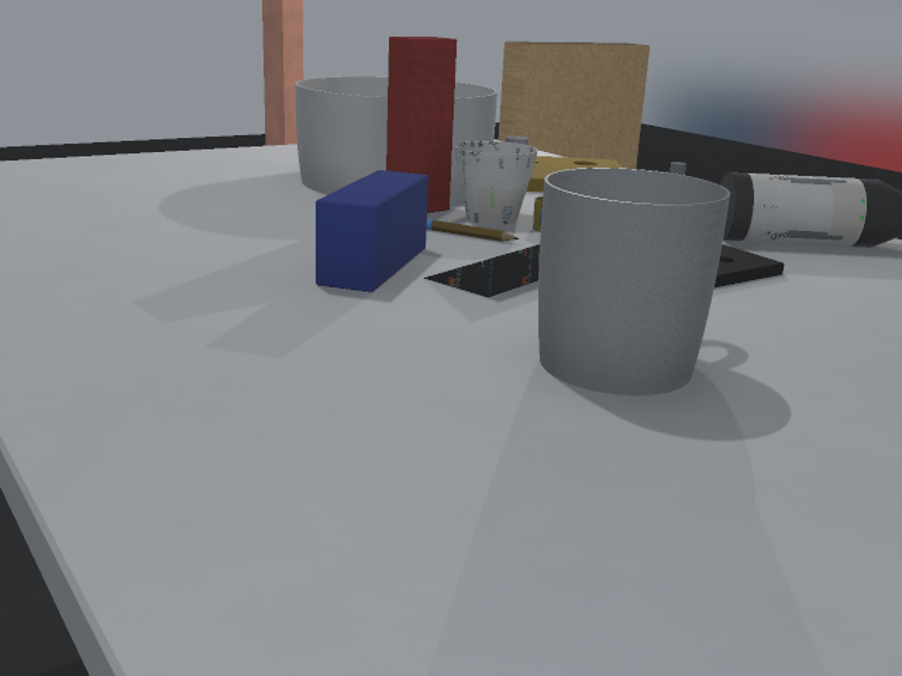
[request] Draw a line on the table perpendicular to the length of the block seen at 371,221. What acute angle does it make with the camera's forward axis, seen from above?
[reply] 75°
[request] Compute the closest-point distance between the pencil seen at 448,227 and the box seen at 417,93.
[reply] 4.4 cm
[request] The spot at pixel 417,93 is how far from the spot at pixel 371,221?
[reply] 23.5 cm
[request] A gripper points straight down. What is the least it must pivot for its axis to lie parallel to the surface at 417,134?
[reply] 0°
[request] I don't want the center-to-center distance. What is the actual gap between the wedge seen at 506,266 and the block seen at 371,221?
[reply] 2.0 cm
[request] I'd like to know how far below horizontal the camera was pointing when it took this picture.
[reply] 21°
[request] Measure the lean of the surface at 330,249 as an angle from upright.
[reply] 0°
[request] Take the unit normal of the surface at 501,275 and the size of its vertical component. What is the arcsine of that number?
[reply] 0°
